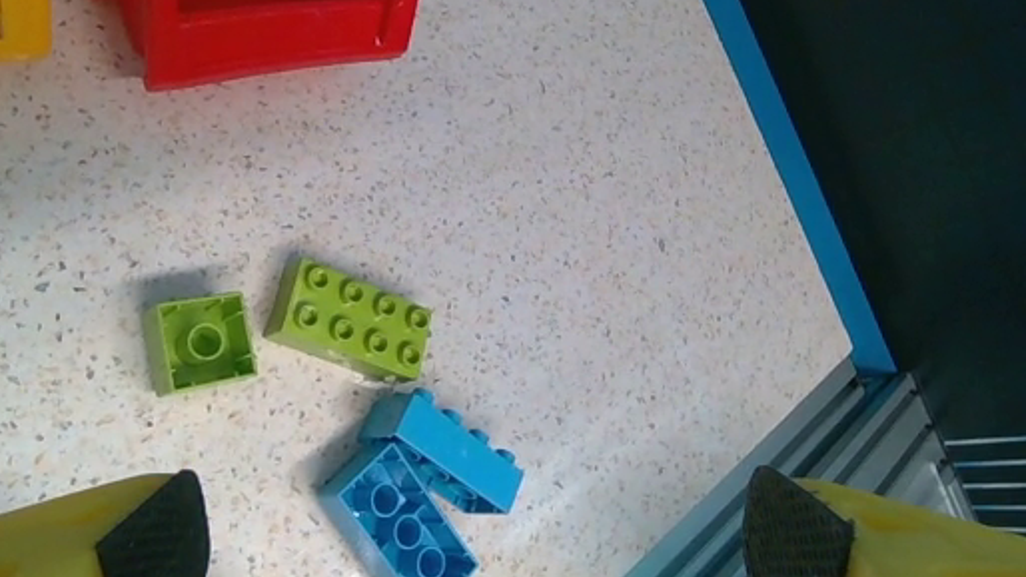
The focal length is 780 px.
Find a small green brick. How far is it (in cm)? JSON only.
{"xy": [332, 314], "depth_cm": 31.1}
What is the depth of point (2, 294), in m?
0.262
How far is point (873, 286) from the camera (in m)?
0.611
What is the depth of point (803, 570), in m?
0.078
